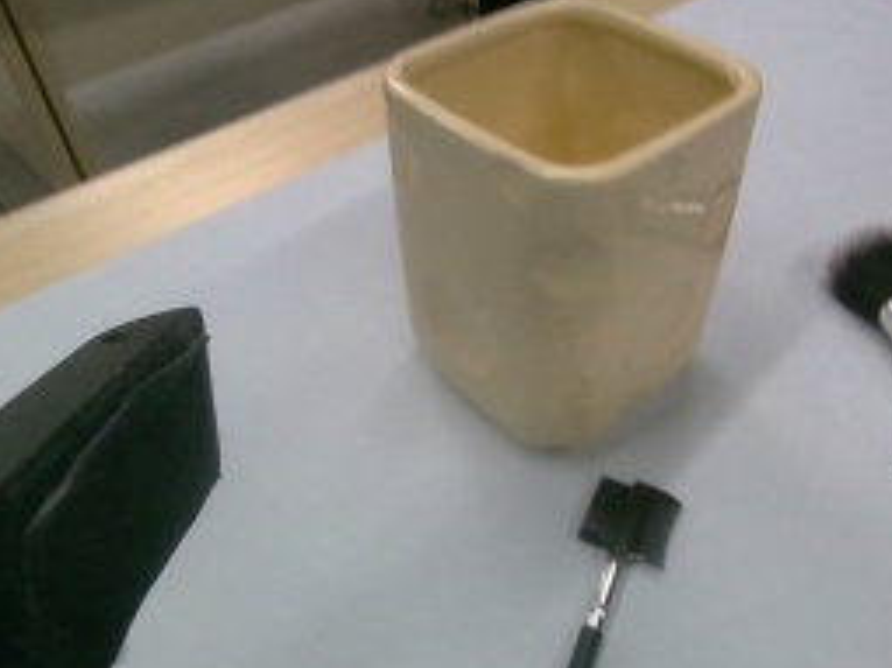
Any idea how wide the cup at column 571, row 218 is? Best guess: 97 mm.
